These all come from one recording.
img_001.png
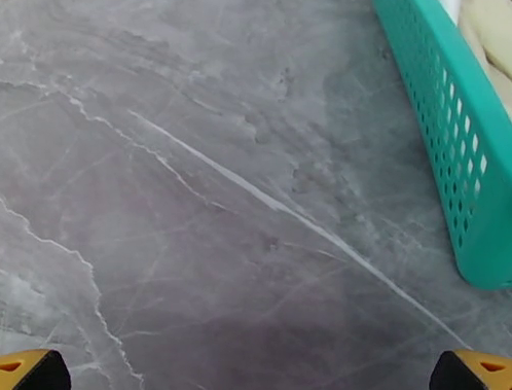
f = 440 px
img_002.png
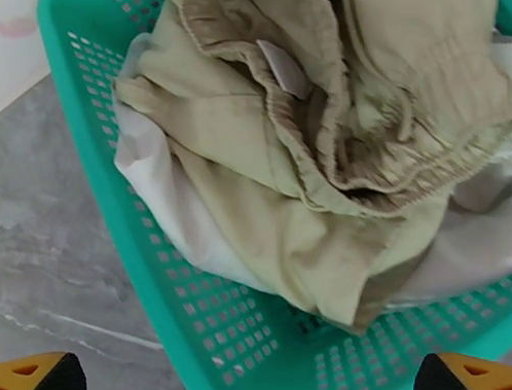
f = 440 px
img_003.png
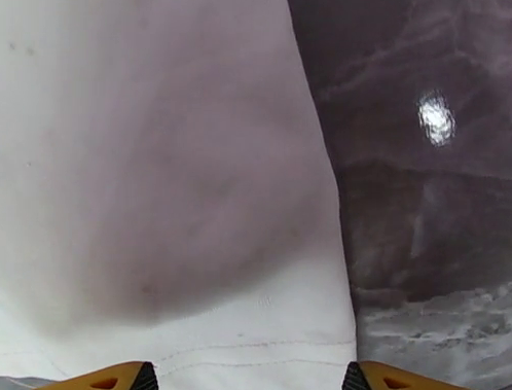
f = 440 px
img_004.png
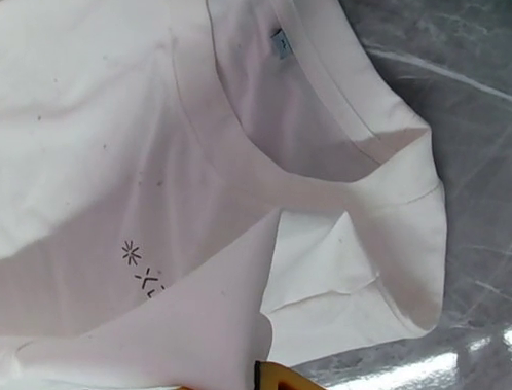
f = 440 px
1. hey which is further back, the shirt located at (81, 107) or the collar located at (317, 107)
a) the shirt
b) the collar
a) the shirt
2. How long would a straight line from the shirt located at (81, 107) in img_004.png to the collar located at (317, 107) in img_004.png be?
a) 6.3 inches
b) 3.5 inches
a) 6.3 inches
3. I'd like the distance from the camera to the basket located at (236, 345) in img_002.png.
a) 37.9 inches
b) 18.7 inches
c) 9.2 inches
c) 9.2 inches
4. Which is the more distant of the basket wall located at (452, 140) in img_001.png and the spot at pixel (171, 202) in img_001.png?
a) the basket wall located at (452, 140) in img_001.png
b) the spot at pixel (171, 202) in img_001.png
b) the spot at pixel (171, 202) in img_001.png
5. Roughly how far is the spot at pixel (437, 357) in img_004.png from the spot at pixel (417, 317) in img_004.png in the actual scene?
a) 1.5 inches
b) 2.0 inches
a) 1.5 inches
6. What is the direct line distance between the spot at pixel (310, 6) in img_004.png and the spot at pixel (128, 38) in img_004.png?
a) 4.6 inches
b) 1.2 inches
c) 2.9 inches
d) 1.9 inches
a) 4.6 inches
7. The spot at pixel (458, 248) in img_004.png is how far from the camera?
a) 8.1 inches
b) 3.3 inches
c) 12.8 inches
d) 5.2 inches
a) 8.1 inches
